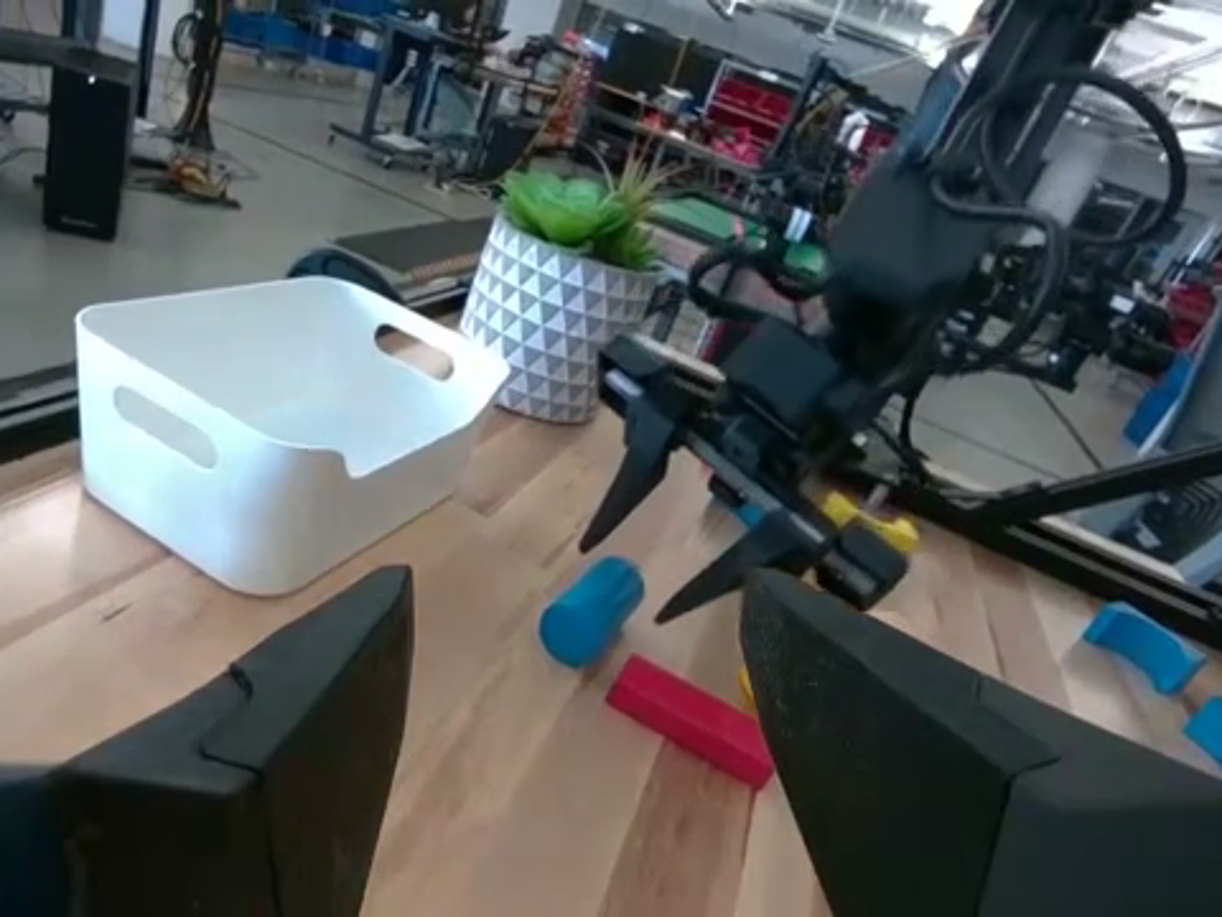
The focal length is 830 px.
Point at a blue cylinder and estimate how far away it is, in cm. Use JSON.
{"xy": [581, 622], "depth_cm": 37.7}
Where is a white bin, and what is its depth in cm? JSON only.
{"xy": [202, 424], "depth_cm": 32.8}
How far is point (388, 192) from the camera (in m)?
4.96
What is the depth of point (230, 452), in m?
0.33
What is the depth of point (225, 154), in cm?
458.2
